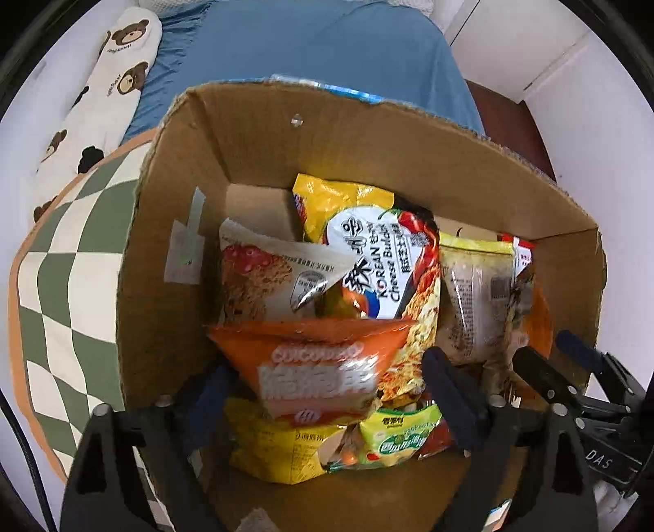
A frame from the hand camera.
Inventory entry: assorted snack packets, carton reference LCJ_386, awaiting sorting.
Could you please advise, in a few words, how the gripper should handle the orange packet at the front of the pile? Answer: Grip gently, without crushing it.
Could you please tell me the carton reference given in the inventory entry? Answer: The carton reference is LCJ_386.
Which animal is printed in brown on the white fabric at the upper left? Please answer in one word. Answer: Bear
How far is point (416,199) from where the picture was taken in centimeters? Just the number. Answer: 17.0
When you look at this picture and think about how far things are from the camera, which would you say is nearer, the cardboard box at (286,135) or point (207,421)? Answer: point (207,421)
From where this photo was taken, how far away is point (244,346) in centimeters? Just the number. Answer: 8.9
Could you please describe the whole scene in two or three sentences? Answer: An open cardboard box holds a pile of colourful snack-style packets, with dark gripper parts reaching in from the lower left and right. Beside the box are a green and white checkered cloth with an orange-brown edge and a white fabric item with a bear print. A blue fabric surface lies behind the box, next to white walls.
